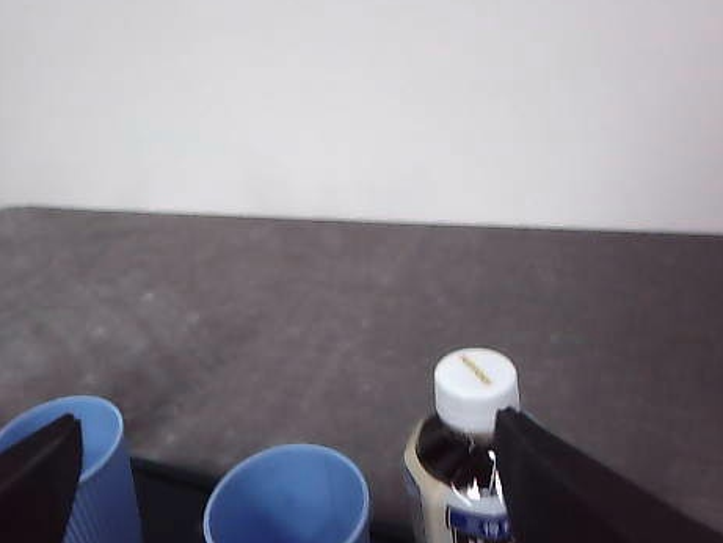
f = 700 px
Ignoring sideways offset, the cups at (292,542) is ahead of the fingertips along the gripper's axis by 0.216 meters.
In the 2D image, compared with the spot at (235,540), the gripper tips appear higher.
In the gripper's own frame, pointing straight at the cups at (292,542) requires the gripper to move down.
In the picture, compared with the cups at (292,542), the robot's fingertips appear higher.
